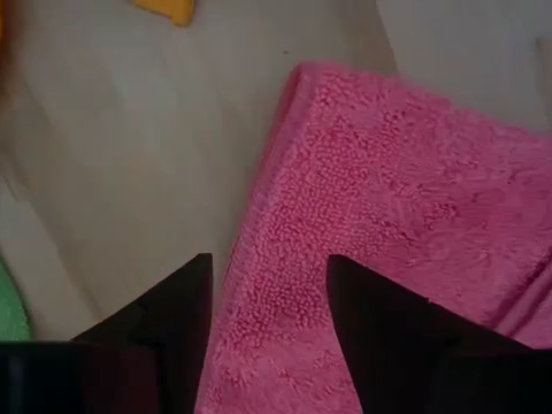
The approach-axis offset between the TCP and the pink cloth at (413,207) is 24 mm.
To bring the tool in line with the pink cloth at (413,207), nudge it right.
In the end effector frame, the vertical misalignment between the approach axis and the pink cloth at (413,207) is 13 mm up.
